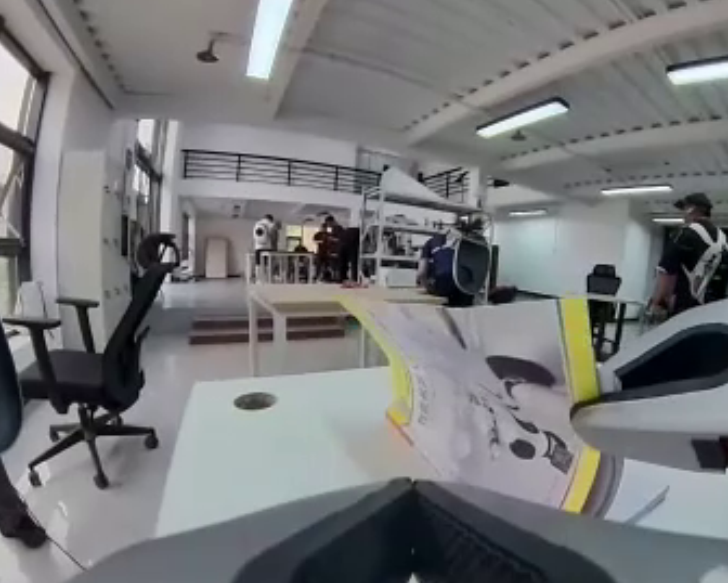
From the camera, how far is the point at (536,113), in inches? 106.2 in
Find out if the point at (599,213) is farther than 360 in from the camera no
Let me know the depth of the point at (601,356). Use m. 3.237 m
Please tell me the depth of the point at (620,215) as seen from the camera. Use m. 4.412 m
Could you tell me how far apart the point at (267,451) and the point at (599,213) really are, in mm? 6079 mm
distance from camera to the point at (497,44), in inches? 90.5 in
